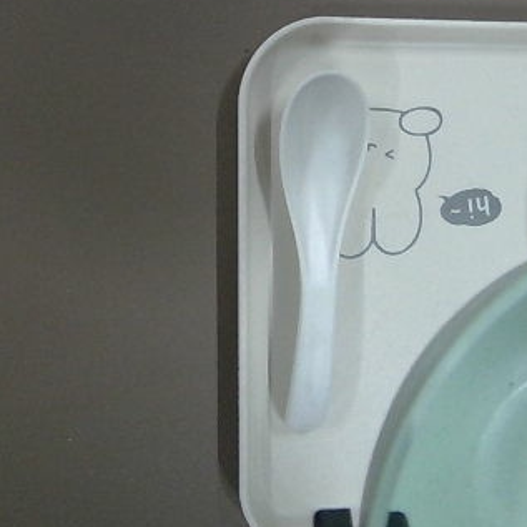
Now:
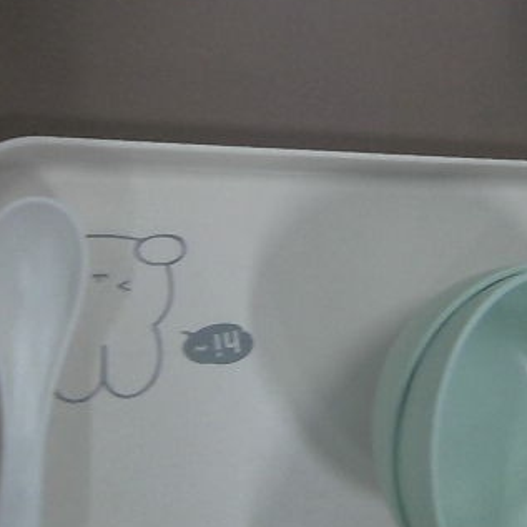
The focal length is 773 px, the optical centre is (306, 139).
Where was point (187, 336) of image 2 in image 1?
[443, 200]
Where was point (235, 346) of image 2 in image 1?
[485, 209]
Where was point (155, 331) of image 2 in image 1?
[416, 195]
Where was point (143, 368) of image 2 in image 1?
[408, 228]
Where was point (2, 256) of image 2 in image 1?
[296, 126]
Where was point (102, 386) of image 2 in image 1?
[372, 244]
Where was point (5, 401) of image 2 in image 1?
[304, 254]
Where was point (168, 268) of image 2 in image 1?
[427, 138]
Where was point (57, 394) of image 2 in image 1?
[340, 250]
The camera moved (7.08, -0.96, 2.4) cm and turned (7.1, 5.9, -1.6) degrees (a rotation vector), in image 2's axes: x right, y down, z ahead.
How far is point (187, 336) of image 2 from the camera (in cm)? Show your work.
Match in image 1: (443, 200)
Lens distortion: small
Corrected for the turn = (443, 200) rotated by (-7.1, -5.9, 1.6) degrees = (361, 299)
Disparity in x = 361 − 187 = 174 px
Pixels from centre = 361 − 306 = 55 px
Depth = (focal length × move right − pixels from centre × move ahead) ÷ disparity = (773 × 7.08 − 55 × 2.4) ÷ 174 = (5472.84 − 132) ÷ 174 = 5340.84 ÷ 174 = 30.7 cm
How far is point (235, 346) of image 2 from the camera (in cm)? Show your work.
Match in image 1: (485, 209)
Lens distortion: small
Corrected for the turn = (485, 209) rotated by (-7.1, -5.9, 1.6) degrees = (402, 309)
Disparity in x = 402 − 235 = 167 px
Pixels from centre = 402 − 306 = 96 px
Depth = (focal length × move right − pixels from centre × move ahead) ÷ disparity = (773 × 7.08 − 96 × 2.4) ÷ 167 = (5472.84 − 230.4) ÷ 167 = 5242.44 ÷ 167 = 31.4 cm
